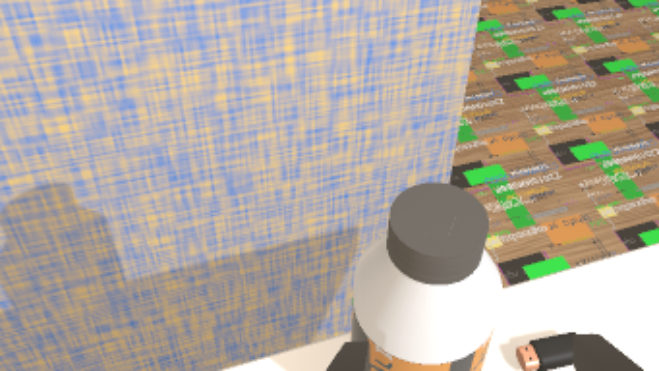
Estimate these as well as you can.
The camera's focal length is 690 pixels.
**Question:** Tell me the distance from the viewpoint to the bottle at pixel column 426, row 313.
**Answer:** 20.8 cm.

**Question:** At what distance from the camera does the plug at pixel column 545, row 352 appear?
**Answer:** 27.8 cm.

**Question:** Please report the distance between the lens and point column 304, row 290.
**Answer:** 67.9 cm.

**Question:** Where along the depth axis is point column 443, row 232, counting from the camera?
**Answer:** 20.2 cm.

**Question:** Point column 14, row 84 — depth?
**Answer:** 44.1 cm.

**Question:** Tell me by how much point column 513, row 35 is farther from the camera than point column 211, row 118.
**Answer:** 116.5 cm.

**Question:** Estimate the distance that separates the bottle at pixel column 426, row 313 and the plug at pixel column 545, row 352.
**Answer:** 9.6 cm.

